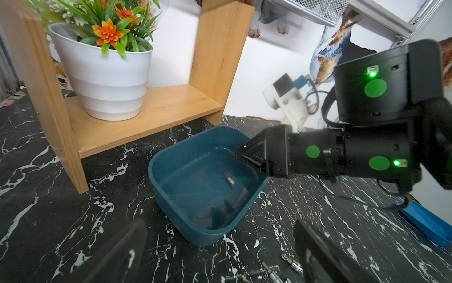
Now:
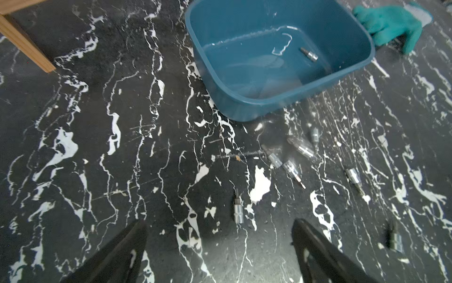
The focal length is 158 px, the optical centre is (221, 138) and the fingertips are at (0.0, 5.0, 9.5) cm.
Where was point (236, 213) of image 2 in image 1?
out of view
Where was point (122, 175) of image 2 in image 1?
out of view
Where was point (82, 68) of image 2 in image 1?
[111, 189]
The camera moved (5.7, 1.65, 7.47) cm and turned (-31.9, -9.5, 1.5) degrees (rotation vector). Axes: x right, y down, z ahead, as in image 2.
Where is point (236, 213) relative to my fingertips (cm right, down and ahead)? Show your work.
Same point in image 1: out of view, so can't triangulate
Depth ≈ 17.5 cm
Right of the camera ≈ 1.7 cm
Down from the camera ≈ 7.8 cm
Offset = (right, down, depth) − fingertips = (1.7, 7.8, 17.5) − (0.0, 5.0, 9.5) = (1.7, 2.8, 8.0) cm
Between the fingers? no
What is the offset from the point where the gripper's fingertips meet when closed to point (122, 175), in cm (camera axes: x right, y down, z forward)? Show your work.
Same point in image 1: out of view, so can't triangulate
Depth ≈ 17.9 cm
Right of the camera ≈ -11.2 cm
Down from the camera ≈ 4.0 cm
Offset = (right, down, depth) − fingertips = (-11.2, 4.0, 17.9) − (0.0, 5.0, 9.5) = (-11.2, -1.0, 8.4) cm
Between the fingers? no
